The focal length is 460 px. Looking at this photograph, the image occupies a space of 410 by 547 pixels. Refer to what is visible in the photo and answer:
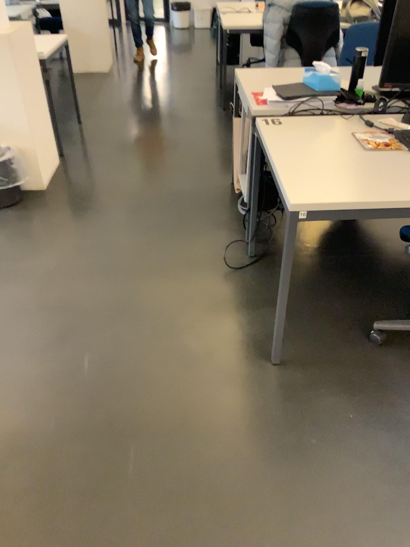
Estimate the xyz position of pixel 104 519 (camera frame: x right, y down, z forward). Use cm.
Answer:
(-29, 74, 135)

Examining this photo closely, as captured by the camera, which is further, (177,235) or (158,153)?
(158,153)

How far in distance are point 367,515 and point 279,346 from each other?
2.20 ft

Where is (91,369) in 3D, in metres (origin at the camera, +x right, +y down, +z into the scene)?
(-0.45, 0.41, 1.82)

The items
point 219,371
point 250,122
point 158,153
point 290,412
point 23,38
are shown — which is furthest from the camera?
point 158,153

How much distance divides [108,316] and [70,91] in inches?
109

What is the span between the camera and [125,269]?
2.38m

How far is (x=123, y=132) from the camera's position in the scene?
13.1 feet

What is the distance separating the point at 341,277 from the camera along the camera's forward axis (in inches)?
89.9

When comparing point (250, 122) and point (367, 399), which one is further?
point (250, 122)

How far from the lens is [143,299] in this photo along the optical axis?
2.18 metres

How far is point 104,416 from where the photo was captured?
1640 mm

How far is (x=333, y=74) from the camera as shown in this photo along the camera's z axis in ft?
7.47

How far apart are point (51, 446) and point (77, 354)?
16.6 inches

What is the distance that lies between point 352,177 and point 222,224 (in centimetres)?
125

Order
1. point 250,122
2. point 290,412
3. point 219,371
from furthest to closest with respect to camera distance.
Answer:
point 250,122 → point 219,371 → point 290,412

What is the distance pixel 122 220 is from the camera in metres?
2.79

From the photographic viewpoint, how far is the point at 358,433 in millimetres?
1574

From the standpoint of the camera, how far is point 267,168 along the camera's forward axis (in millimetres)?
1709

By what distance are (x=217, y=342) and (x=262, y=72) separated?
1.69 meters

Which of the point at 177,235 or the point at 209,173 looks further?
the point at 209,173

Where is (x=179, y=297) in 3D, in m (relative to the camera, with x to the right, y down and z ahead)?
(-0.12, 0.14, 2.19)

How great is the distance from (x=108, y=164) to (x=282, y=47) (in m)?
1.85
